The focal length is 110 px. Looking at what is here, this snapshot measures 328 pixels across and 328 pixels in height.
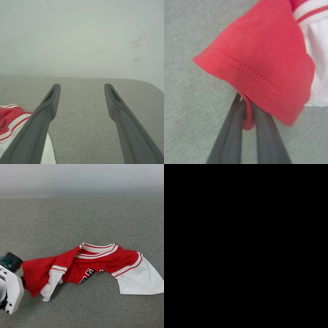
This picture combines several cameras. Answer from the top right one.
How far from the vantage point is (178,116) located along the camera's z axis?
0.148 m

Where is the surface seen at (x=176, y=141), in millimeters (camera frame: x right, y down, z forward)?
(-90, 77, 147)

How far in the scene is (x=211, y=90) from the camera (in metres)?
0.146

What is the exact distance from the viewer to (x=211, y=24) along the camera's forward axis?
153mm

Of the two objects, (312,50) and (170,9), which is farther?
(170,9)

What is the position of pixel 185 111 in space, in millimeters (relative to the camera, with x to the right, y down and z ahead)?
(-77, 38, 147)

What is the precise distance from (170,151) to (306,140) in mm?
178

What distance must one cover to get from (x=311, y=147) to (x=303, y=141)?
0.014m

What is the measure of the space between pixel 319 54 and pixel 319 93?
51 millimetres

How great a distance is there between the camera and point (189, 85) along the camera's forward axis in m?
0.149

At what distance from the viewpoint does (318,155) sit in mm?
141

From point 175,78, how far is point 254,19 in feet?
0.419

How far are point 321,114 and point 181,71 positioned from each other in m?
0.195

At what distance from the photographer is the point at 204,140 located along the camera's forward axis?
14.4 centimetres

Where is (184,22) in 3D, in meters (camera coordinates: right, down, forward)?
(-0.088, -0.086, 0.159)

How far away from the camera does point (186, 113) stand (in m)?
0.147

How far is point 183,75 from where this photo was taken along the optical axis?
0.151m

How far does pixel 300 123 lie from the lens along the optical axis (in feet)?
0.462

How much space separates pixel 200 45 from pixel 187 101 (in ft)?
0.249
